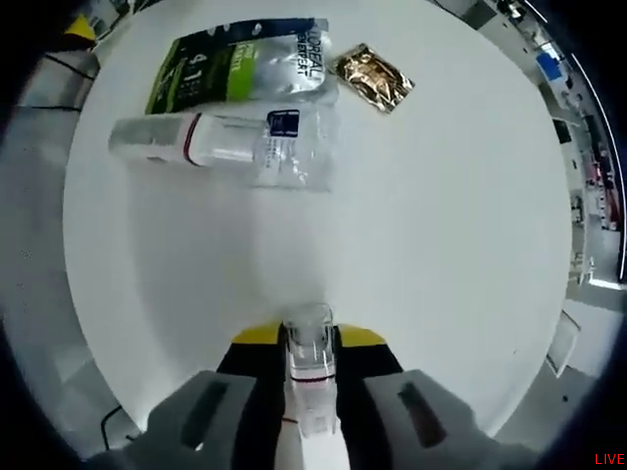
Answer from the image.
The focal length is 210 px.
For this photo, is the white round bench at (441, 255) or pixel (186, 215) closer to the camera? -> pixel (186, 215)
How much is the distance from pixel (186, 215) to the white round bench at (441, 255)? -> 7.6 inches
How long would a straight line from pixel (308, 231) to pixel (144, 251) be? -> 4.8 inches
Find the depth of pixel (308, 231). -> 5.1 inches
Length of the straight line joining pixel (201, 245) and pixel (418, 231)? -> 6.1 inches
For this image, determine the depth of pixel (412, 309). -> 5.6 inches
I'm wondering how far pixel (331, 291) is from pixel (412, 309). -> 2.8 inches
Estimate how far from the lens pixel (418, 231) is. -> 5.5 inches
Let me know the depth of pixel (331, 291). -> 5.3 inches
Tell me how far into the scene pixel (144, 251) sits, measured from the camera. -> 4.6 inches
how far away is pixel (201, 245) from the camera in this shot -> 4.8 inches
